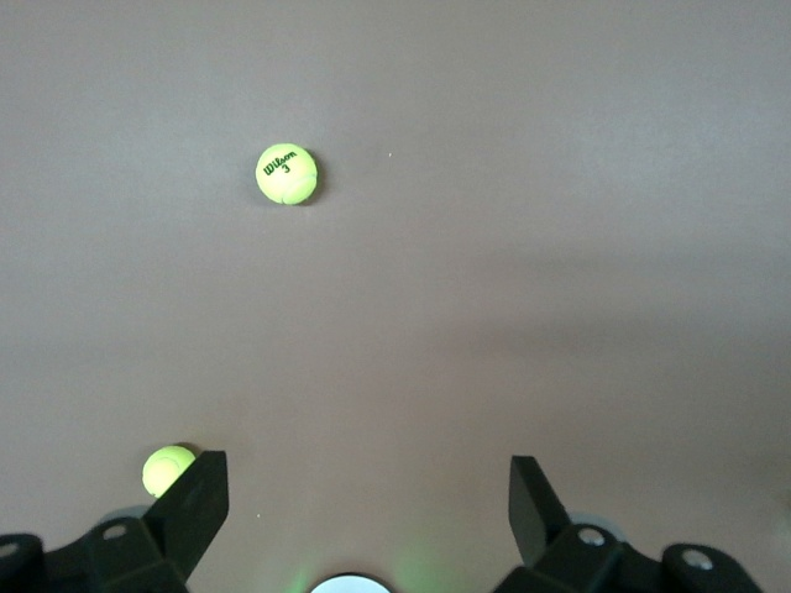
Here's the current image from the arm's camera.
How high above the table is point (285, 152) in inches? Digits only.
2.2
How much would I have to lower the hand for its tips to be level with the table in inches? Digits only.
18.1
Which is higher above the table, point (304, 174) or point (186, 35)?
point (304, 174)
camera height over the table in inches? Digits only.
24.0
